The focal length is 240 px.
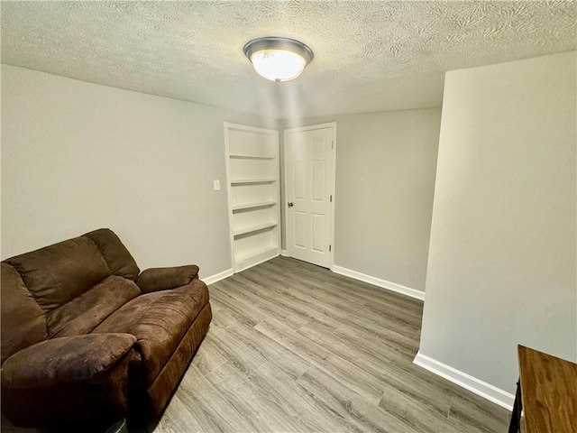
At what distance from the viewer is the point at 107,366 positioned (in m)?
1.17

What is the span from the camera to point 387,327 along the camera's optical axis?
231 cm

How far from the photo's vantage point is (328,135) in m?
3.29

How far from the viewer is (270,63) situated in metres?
1.35

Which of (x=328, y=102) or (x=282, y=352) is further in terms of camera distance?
(x=328, y=102)

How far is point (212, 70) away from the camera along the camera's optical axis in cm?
170

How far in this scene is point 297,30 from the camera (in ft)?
3.80

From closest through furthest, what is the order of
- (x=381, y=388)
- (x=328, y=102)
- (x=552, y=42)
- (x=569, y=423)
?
(x=569, y=423) < (x=552, y=42) < (x=381, y=388) < (x=328, y=102)

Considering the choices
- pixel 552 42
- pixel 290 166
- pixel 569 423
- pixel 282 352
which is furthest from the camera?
pixel 290 166

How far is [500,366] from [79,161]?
3.49m

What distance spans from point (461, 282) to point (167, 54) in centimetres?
243

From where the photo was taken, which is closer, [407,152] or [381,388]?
[381,388]

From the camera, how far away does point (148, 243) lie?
2.50 metres

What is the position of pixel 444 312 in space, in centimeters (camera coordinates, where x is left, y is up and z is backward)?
(-115, -71, -178)

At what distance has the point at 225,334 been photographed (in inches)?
86.8

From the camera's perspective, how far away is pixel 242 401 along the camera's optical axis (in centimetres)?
157

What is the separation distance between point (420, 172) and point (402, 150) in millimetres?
328

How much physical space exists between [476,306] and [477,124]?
1.20 meters

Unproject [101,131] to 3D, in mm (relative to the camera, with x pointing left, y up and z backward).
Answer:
(1629, 742, -2084)

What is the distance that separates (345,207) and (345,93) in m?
1.52

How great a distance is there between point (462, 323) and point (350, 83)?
1.98 m

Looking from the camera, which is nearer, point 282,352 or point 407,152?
point 282,352

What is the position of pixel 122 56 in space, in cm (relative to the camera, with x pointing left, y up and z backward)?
(104, 100, -149)
